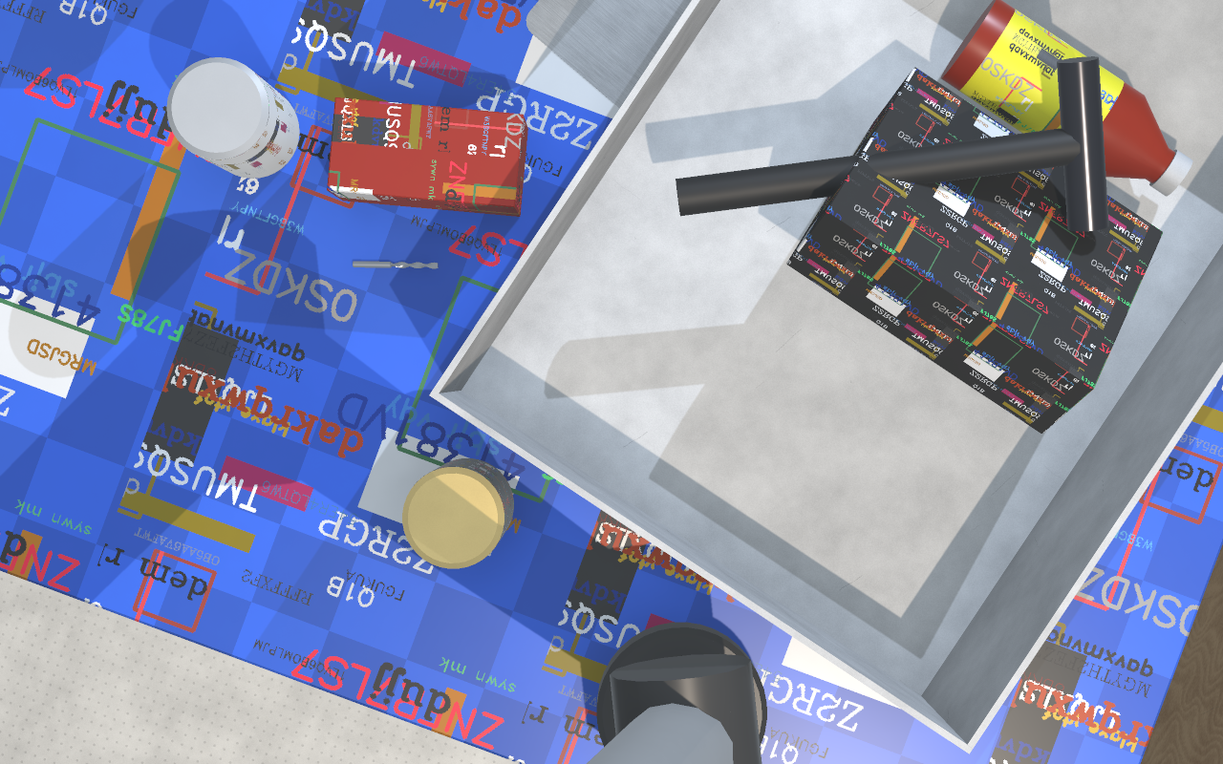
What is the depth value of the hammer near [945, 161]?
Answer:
roughly 117 cm
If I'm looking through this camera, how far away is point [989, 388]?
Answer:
roughly 119 cm
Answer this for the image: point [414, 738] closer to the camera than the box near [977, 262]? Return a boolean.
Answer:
false
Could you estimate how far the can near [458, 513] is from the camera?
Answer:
roughly 116 cm
